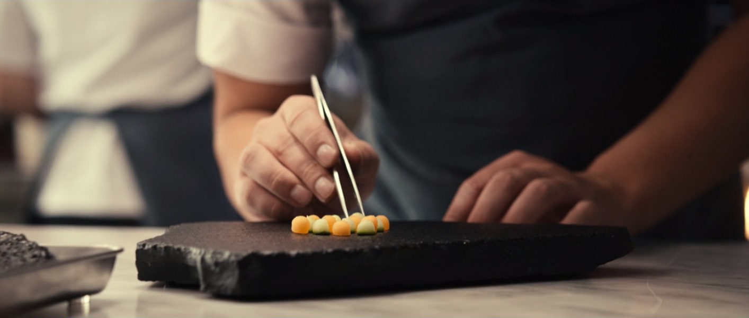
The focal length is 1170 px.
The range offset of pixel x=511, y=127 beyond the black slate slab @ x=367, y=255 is five hundred eight millimetres.
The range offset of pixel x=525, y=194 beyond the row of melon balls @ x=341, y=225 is one hundred forty-five millimetres.
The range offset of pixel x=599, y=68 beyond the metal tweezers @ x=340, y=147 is two hundred eighty-one millimetres.
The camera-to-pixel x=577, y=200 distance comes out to one thousand forty-seven millimetres.
